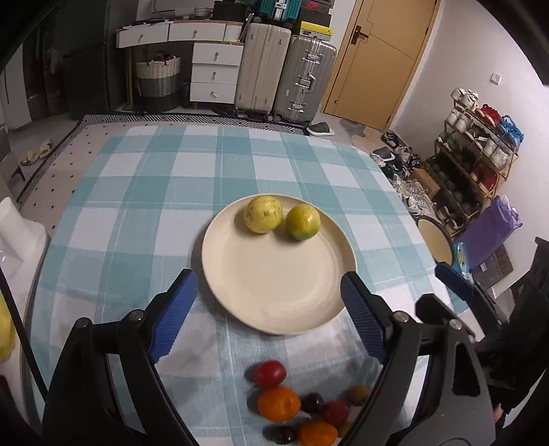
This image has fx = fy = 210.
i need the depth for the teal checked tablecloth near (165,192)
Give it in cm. About 30.8 centimetres.
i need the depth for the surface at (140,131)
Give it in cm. About 40.7 centimetres.
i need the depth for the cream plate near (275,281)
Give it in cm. About 25.2 centimetres.
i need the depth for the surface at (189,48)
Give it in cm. About 116.2 centimetres.
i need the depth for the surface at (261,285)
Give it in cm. About 24.5 centimetres.
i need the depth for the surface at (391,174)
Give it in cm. About 129.0 centimetres.
